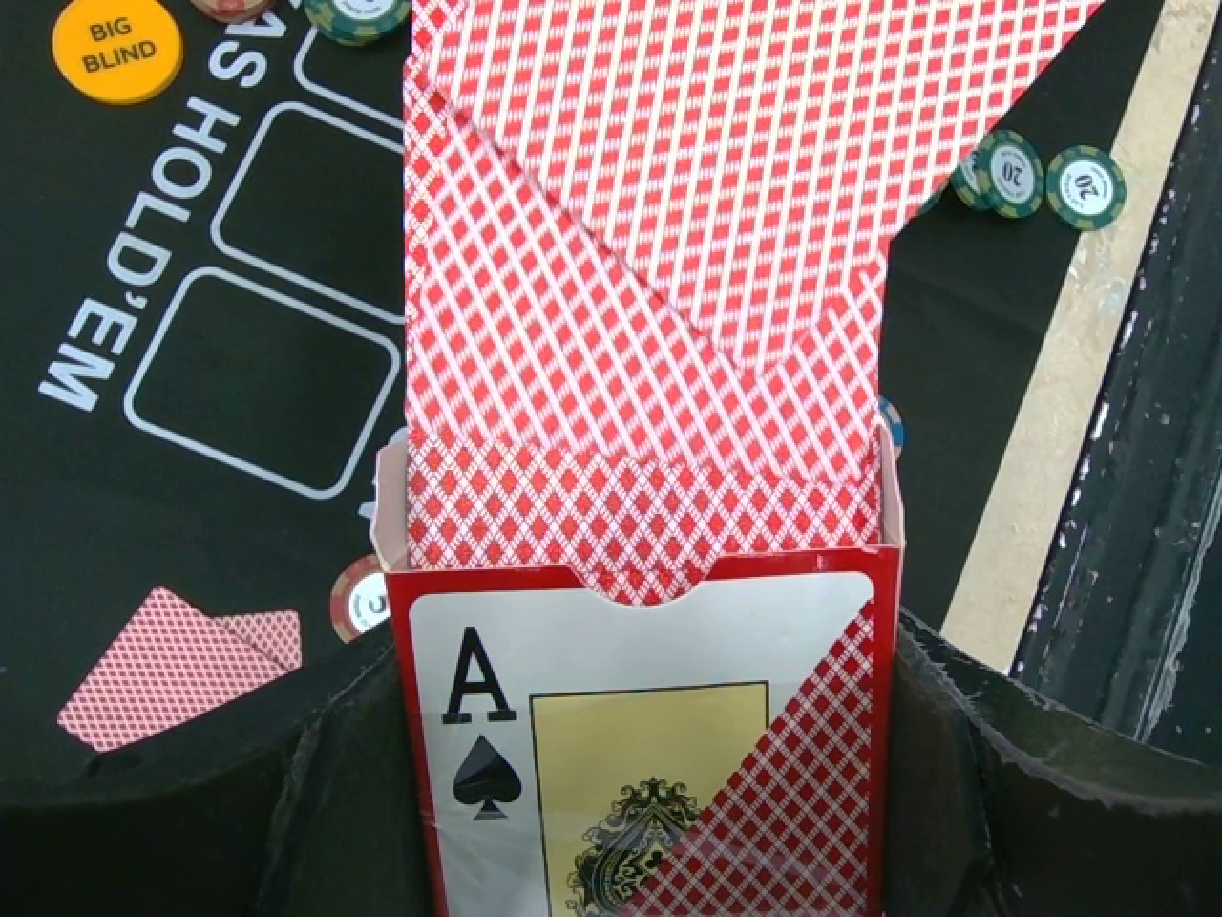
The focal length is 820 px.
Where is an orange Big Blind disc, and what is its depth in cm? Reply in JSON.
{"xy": [115, 48], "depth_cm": 33.7}
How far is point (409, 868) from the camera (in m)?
0.109
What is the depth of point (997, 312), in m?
0.371
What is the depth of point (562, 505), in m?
0.105
